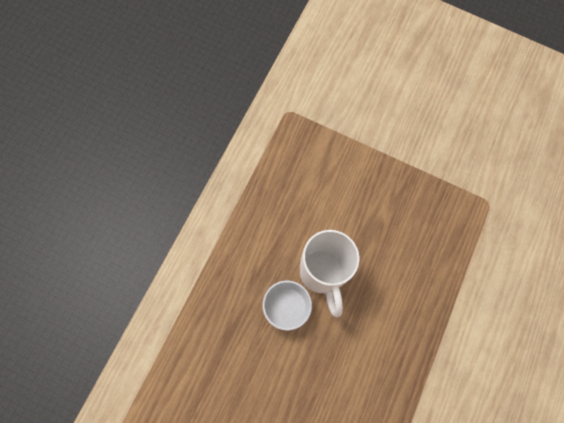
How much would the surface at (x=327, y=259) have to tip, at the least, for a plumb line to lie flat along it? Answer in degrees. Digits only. 89
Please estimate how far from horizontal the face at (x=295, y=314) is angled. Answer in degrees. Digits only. 0
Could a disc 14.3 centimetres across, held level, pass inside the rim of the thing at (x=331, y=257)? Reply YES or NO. NO
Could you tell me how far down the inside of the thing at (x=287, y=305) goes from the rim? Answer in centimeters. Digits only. 3.1
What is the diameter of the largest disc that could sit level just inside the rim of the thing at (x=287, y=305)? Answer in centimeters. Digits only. 6.6
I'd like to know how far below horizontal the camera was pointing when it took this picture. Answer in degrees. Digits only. 72
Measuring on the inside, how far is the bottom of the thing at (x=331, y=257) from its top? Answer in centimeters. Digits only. 9.7
